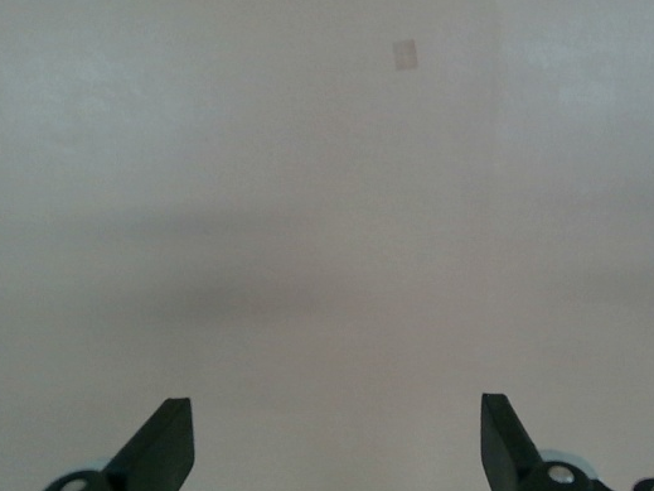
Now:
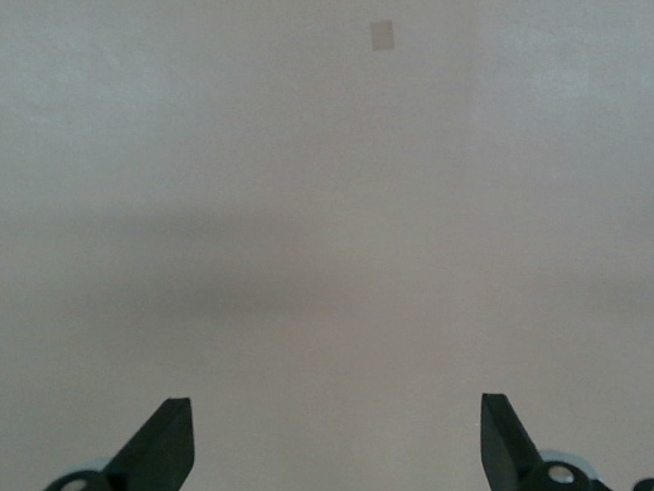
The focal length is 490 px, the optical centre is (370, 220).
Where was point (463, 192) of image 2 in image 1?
[489, 210]
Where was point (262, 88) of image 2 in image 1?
[285, 112]
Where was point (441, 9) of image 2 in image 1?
[464, 27]
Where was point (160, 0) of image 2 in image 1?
[180, 26]
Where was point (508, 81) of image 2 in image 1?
[533, 97]
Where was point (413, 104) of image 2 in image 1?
[438, 123]
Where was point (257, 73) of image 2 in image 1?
[279, 97]
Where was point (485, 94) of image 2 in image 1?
[510, 110]
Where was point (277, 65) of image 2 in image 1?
[299, 87]
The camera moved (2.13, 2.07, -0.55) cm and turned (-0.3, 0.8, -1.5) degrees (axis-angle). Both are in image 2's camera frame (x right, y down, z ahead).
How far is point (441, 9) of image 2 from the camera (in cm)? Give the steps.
Same point in image 1: (464, 27)
Lens distortion: small
Without the rotation = (464, 27) rotated by (0.3, -0.8, 1.5) degrees = (462, 27)
Shift in x = 462 - 441 = 21 px
Pixels from centre = 462 - 370 = 92 px
Depth = (focal length × move right - pixels from centre × move ahead) / shift = (490 × 2.13 - 92 × (-0.55)) / 21 = (1043.7 - (-50.6)) / 21 = 1094.3 / 21 = 52.1 cm
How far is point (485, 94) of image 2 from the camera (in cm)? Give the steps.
Same point in image 1: (510, 110)
Lens distortion: small
Without the rotation = (510, 110) rotated by (0.3, -0.8, 1.5) degrees = (506, 111)
Shift in x = 506 - 485 = 21 px
Pixels from centre = 506 - 370 = 136 px
Depth = (focal length × move right - pixels from centre × move ahead) / shift = (490 × 2.13 - 136 × (-0.55)) / 21 = (1043.7 - (-74.8)) / 21 = 1118.5 / 21 = 53.3 cm
